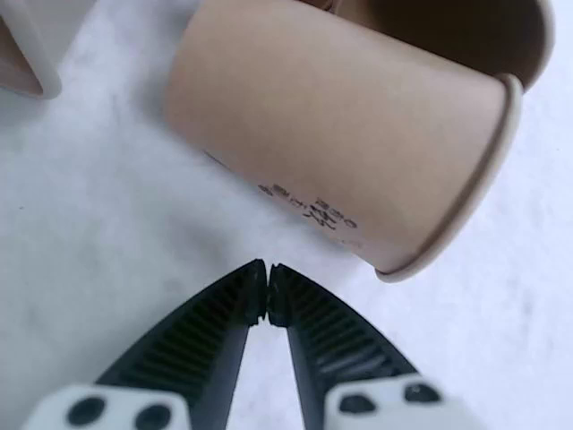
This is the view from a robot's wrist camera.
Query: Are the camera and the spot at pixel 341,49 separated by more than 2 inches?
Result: yes
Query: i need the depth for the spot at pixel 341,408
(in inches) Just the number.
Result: 2.9
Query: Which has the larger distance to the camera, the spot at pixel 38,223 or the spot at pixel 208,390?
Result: spot at pixel 38,223
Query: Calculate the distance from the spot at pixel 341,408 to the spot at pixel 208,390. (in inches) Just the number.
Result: 1.1
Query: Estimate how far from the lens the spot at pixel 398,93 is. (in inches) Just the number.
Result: 4.4
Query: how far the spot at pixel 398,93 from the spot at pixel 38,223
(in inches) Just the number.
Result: 4.9
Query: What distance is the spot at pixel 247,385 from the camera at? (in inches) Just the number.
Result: 6.0
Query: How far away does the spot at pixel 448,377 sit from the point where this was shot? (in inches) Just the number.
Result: 6.7
